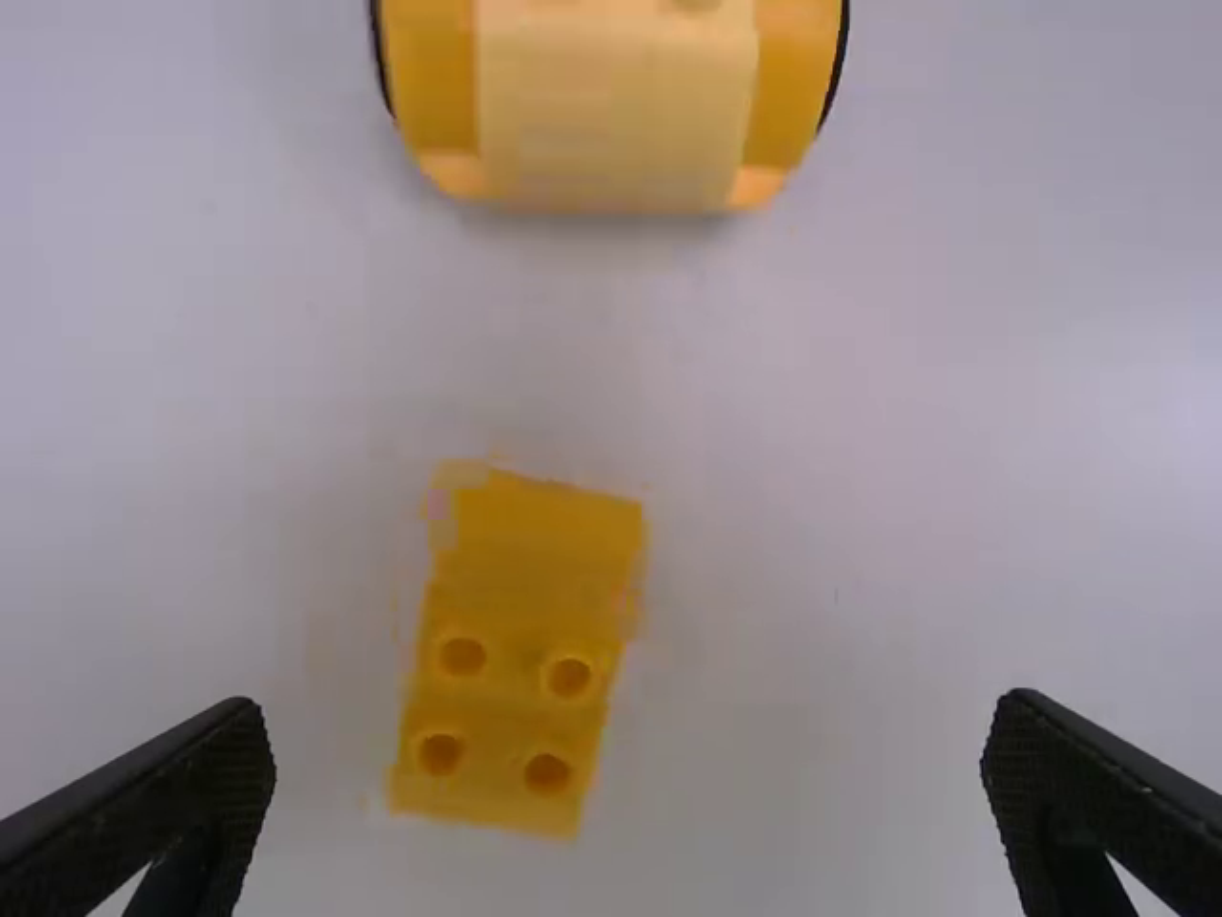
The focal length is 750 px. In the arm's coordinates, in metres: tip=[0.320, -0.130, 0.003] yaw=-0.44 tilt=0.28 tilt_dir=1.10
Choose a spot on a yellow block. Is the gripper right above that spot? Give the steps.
Yellow block: at (516, 648)
Where the gripper would land: (630, 673)
Gap right in the picture ≈ -0.017 m
Gap up in the picture ≈ 0.005 m
Picture right, in the arm's axes = (cos(yaw), sin(yaw)) = (cos(-0.44), sin(-0.44)) = (0.905, -0.426)
Picture up, in the arm's axes = (-sin(yaw), cos(yaw)) = (0.426, 0.905)
Move = gap right × picture right + gap up × picture up = -0.017 × (0.905, -0.426) + 0.005 × (0.426, 0.905) = (-0.013, 0.012) m
New position = tip + move = (0.320, -0.130) + (-0.013, 0.012) = (0.307, -0.118) m
Distance to move = √((-0.013)² + 0.012²) = 0.018 m
Lined up (within 0.02 m)? 0.018 < 0.02, so yes
